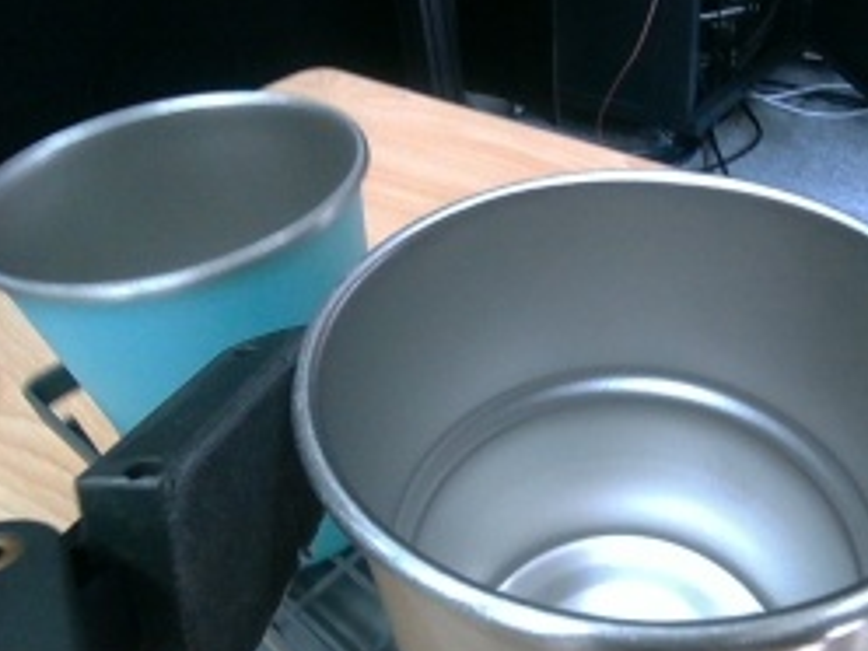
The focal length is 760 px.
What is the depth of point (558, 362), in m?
0.12
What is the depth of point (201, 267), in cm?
14.0
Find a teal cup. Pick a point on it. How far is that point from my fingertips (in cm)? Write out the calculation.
Where the fingertips would meet: at (605, 379), depth ~ 11.2 cm
Teal cup: at (162, 232), depth ~ 20.5 cm
Ahead = object depth - fingertip depth = 20.5 - 11.2 = 9.3 cm
Right of the fingertips ~ -11.2 cm
Down from the fingertips ~ -3.4 cm
Distance = sqrt(ahead**2 + right**2 + down**2) = sqrt(9.3**2 + (-11.2)**2 + (-3.4)**2) = 14.9 cm
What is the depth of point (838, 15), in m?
1.83
